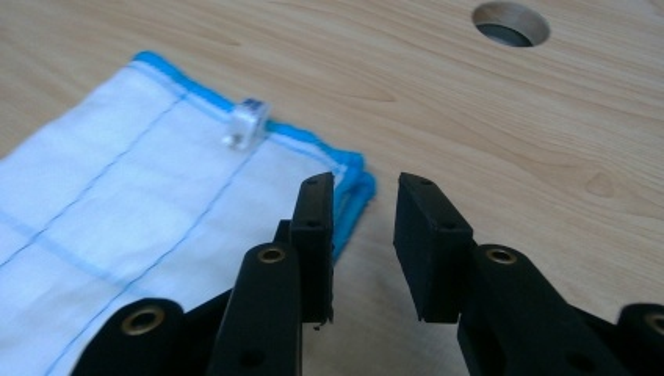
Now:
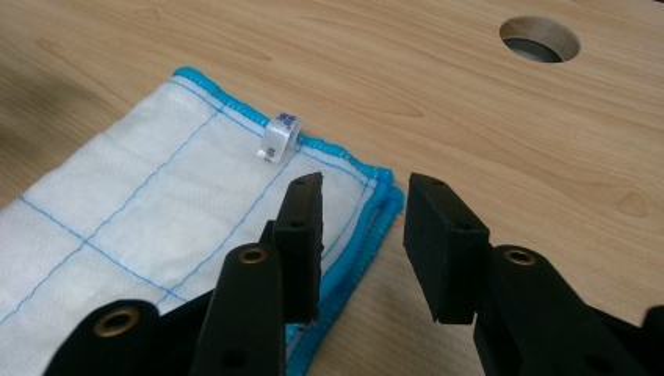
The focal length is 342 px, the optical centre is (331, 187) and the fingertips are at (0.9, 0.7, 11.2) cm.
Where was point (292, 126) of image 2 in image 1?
[259, 111]
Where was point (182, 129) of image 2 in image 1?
[142, 116]
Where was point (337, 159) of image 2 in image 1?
[307, 144]
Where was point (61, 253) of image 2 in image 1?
[9, 249]
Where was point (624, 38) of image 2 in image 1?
[591, 23]
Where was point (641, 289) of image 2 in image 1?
[607, 267]
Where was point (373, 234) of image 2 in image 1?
[345, 220]
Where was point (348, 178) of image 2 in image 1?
[318, 164]
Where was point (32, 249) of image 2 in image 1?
out of view
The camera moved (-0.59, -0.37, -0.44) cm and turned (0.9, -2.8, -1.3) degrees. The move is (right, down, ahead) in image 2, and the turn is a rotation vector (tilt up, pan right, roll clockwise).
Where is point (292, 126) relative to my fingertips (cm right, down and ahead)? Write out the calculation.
Match in image 1: (259, 111)
Lens distortion: small
Corrected for the turn = (259, 111) rotated by (-0.9, 2.8, 1.3) degrees = (278, 116)
Parallax in x = 278 - 292 = -14 px
Pixels from centre = 278 - 331 = -53 px
Depth = (focal length * move right - pixels from centre * move ahead) / parallax = (342 * (-0.59) - (-53) * (-0.44)) / (-14) = (-201.78 - 23.32) / (-14) = -225.1 / (-14) = 16.1 cm
Right of the camera = (x - centre x) * depth / focal length = (292 - 331) * 16.1 / 342 = -1.8 cm
Down from the camera = (y - centre y) * depth / focal length = (126 - 187) * 16.1 / 342 = -2.9 cm
From the fingertips = (right, down, depth) - fingertips = (-1.8, -2.9, 16.1) - (0.9, 0.7, 11.2) = (-2.7, -3.6, 4.9) cm
Between the fingers? no
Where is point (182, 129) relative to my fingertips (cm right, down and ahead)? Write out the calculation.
Match in image 1: (142, 116)
Lens distortion: small
Corrected for the turn = (142, 116) rotated by (-0.9, 2.8, 1.3) degrees = (165, 119)
Parallax in x = 165 - 182 = -17 px
Pixels from centre = 165 - 331 = -166 px
Depth = (focal length * move right - pixels from centre * move ahead) / parallax = (342 * (-0.59) - (-166) * (-0.44)) / (-17) = (-201.78 - 73.04) / (-17) = -274.82 / (-17) = 16.2 cm
Right of the camera = (x - centre x) * depth / focal length = (182 - 331) * 16.2 / 342 = -7.1 cm
Down from the camera = (y - centre y) * depth / focal length = (129 - 187) * 16.2 / 342 = -2.7 cm
From the fingertips = (right, down, depth) - fingertips = (-7.1, -2.7, 16.2) - (0.9, 0.7, 11.2) = (-8.0, -3.4, 5.0) cm
Between the fingers? no
